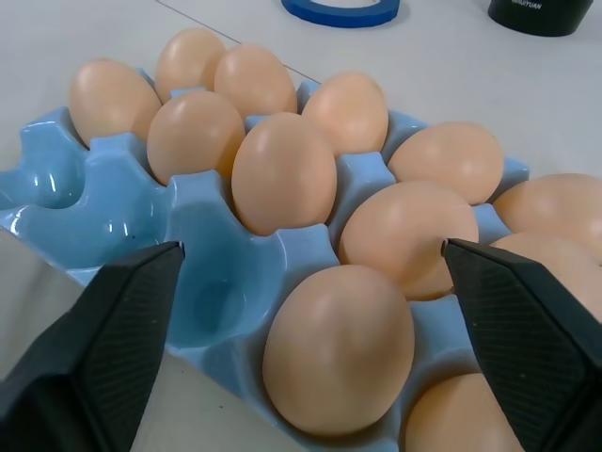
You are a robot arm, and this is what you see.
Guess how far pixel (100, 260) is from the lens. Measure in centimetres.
13.6 cm
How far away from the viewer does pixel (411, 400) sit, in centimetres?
9.8 cm
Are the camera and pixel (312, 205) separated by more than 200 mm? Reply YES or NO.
NO
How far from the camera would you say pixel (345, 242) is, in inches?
4.8 in
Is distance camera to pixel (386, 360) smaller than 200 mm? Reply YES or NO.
YES
